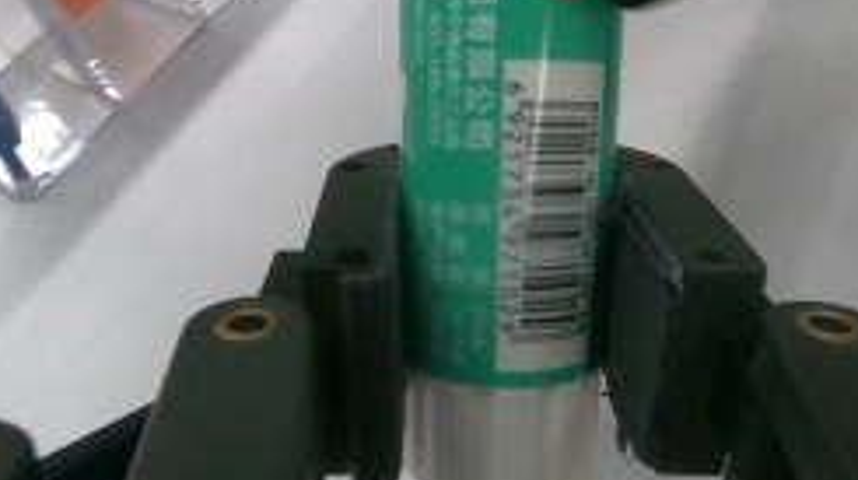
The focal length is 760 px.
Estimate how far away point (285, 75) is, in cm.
23.6
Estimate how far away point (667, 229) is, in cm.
8.5
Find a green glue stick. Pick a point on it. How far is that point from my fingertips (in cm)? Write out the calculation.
Where the fingertips would meet: pixel (478, 251), depth ~ 10.8 cm
Green glue stick: pixel (509, 15), depth ~ 8.0 cm
Forward = object depth - fingertip depth = 8.0 - 10.8 = -2.8 cm
Right of the fingertips ~ 0.2 cm
Down from the fingertips ~ -2.3 cm
Straight-line distance = sqrt(forward**2 + right**2 + down**2) = sqrt((-2.8)**2 + 0.2**2 + (-2.3)**2) = 3.6 cm
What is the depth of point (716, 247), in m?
0.082
